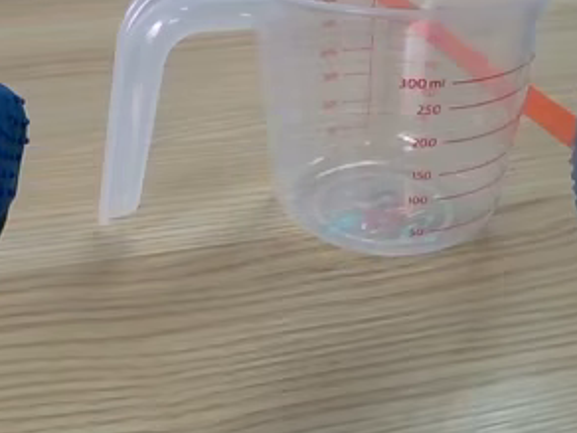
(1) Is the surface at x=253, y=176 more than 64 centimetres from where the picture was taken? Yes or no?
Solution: no
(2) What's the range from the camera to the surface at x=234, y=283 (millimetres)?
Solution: Looks like 237 millimetres.
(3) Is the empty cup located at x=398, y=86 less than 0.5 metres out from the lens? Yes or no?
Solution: yes
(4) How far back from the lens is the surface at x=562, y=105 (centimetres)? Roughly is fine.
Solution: Looks like 35 centimetres.
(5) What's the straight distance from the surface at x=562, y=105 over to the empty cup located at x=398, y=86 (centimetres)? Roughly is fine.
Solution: Estimated: 16 centimetres.
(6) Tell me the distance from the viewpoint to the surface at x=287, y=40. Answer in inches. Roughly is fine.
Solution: 8 inches, roughly.
